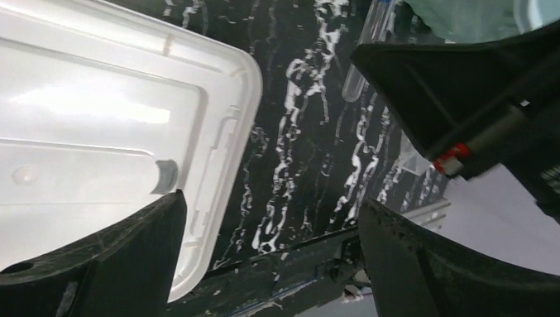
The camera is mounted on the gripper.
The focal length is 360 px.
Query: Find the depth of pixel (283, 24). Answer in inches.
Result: 11.8 in.
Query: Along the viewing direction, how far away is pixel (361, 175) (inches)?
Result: That's 19.3 in.
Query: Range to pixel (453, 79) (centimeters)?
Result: That's 18.8 cm.
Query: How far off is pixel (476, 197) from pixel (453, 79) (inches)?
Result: It comes to 25.8 in.
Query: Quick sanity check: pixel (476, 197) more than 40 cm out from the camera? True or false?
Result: True.
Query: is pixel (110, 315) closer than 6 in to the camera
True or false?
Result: True.
